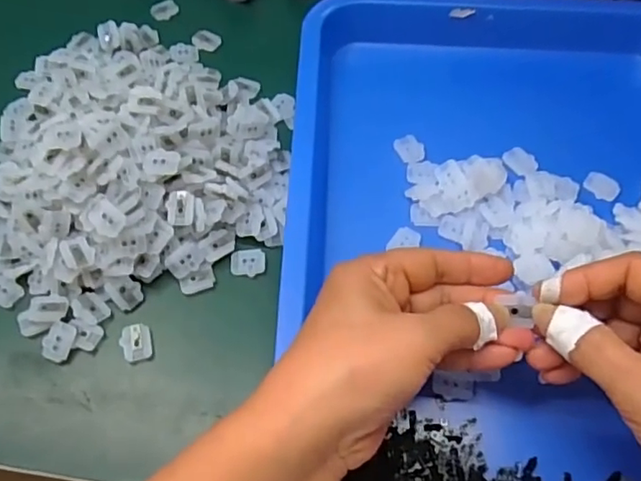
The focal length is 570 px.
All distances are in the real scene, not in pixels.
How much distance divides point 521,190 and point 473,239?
5.4 cm

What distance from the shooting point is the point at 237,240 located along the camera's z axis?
364mm

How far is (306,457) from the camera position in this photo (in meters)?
0.229

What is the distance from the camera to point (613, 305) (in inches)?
11.06

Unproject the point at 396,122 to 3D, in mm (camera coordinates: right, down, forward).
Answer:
(65, -103, 498)

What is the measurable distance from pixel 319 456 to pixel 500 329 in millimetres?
109

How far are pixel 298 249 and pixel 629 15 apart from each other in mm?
318

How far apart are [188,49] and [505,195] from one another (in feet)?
0.877

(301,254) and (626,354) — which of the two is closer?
(626,354)

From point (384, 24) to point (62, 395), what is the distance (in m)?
0.345

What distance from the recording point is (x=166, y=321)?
34.3 cm

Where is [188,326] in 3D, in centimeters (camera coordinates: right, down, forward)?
(-7.9, 5.2, 34.2)

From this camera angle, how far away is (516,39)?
45.9 cm

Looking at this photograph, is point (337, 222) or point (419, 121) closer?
point (337, 222)

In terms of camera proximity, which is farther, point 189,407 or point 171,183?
point 171,183

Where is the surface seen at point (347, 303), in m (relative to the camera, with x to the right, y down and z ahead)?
(0.012, 0.028, 0.253)

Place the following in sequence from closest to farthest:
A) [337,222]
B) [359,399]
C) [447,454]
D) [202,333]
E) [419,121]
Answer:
[359,399], [447,454], [202,333], [337,222], [419,121]

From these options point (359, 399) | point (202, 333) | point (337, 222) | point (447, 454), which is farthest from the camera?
point (337, 222)

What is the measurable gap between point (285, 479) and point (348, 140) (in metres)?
0.326

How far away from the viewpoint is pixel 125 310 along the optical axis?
34.1 centimetres

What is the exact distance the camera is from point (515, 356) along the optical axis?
11.16 inches

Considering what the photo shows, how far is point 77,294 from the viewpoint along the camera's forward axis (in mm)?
339

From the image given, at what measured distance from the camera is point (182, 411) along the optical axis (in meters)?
0.315
